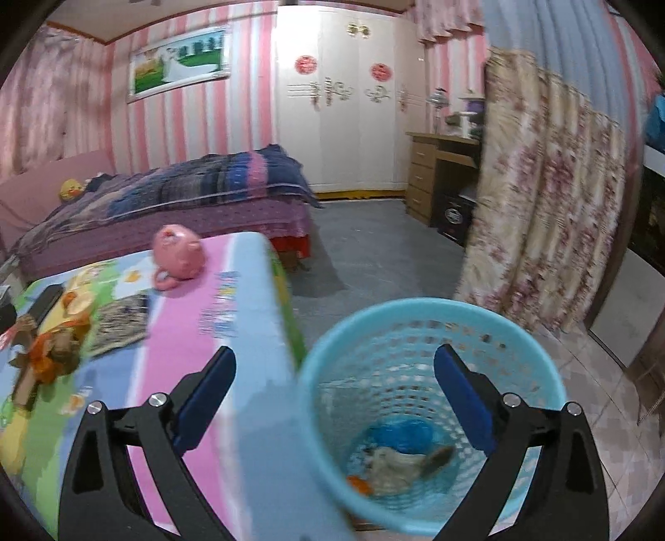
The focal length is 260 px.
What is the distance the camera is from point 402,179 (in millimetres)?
2605

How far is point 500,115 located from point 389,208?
1.91 m

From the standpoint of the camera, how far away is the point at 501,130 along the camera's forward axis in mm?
441

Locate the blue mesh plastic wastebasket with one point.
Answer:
[416, 329]

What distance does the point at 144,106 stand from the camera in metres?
1.91

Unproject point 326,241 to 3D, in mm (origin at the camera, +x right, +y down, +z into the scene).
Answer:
(-45, -203, 1662)

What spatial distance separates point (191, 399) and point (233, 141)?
3.10m

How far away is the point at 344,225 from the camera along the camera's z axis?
1.91 metres

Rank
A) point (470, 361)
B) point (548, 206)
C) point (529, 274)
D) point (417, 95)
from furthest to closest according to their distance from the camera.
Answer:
point (417, 95)
point (529, 274)
point (548, 206)
point (470, 361)

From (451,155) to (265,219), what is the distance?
1292 millimetres

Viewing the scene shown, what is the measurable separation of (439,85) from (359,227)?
185.1 cm

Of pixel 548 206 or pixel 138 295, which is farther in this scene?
pixel 548 206

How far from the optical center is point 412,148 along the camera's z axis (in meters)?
1.90

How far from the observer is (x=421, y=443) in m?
0.31

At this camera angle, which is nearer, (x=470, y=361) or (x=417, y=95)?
(x=470, y=361)

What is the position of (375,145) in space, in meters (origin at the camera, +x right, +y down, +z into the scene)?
(0.428, -1.302, 2.356)

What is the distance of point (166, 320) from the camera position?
0.886ft

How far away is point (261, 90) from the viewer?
2.29 meters
